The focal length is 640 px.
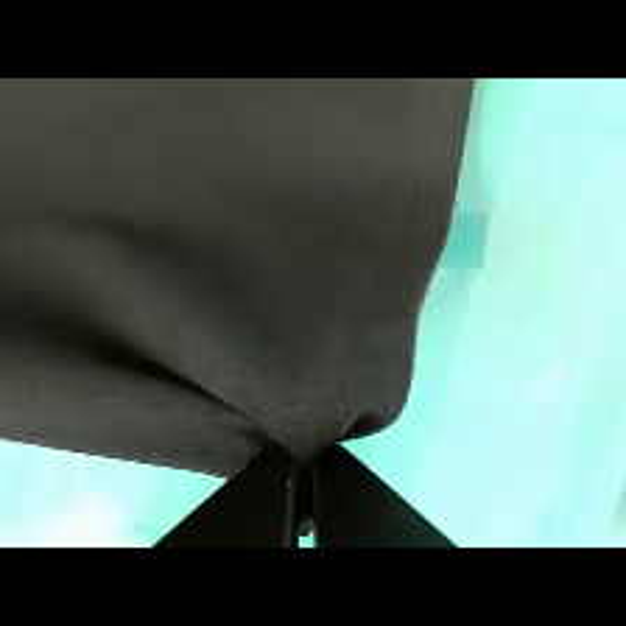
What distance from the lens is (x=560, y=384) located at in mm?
281

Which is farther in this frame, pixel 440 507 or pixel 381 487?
pixel 440 507

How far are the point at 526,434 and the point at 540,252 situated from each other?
8.4cm

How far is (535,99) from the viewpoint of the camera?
241mm

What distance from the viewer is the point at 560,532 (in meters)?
0.307

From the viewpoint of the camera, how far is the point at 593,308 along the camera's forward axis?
0.268 m

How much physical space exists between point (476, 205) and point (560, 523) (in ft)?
0.522

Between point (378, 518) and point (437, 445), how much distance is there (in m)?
0.194

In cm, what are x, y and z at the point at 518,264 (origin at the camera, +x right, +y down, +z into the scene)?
(10.2, -3.5, 26.4)

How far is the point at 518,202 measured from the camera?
0.255m

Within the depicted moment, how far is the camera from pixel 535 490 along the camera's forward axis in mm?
301

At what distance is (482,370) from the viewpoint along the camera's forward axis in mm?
283

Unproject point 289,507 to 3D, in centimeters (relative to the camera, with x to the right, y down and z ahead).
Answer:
(0.4, 3.4, 13.6)

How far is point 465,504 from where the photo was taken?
30.8cm

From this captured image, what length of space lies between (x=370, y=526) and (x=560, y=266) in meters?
0.194

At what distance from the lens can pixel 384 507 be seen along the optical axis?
0.388 ft

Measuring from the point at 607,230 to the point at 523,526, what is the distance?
0.144 metres

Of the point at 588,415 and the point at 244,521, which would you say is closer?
the point at 244,521

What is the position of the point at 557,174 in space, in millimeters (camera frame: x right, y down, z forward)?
(111, -67, 250)

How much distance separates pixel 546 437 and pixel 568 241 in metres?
0.090
